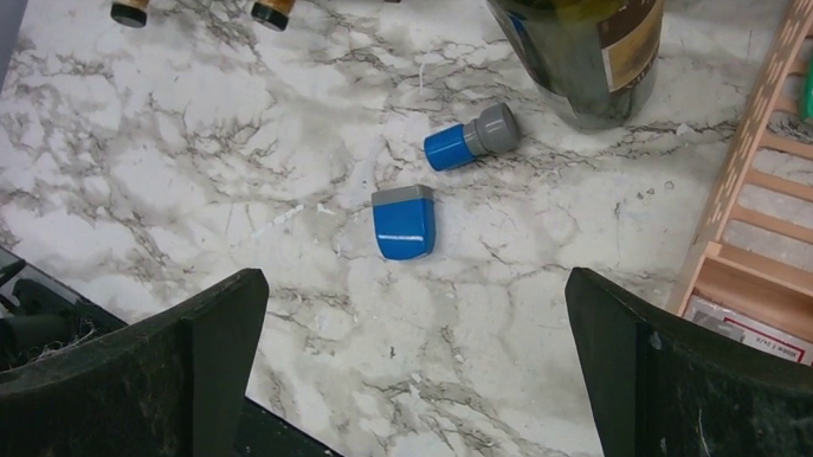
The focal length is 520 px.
Prompt: Would going 410 mm forward leave the gripper's fingertips short of the small blue plastic cap at column 449, row 154? Answer yes or no.
Response: no

Prompt: Is the tool center point of the end effector to the left of the small blue plastic cap at column 449, row 154? Answer yes or no.
Response: yes

